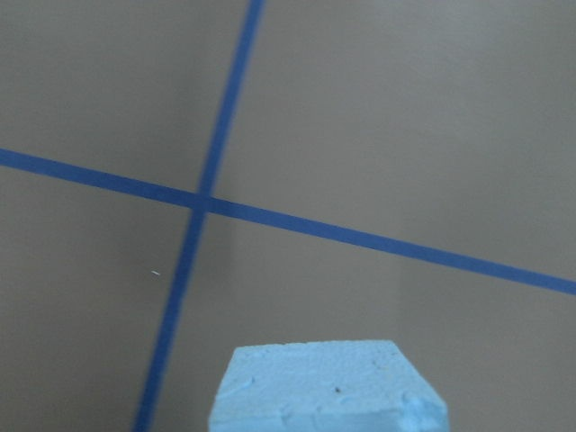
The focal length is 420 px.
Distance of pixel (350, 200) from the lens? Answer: It's about 281 mm away.
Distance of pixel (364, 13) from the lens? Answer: It's about 288 mm away.
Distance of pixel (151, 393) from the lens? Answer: It's about 254 mm away.
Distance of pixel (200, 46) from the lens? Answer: It's about 270 mm away.
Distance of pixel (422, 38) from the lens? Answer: It's about 294 mm away.
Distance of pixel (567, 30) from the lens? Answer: It's about 312 mm away.
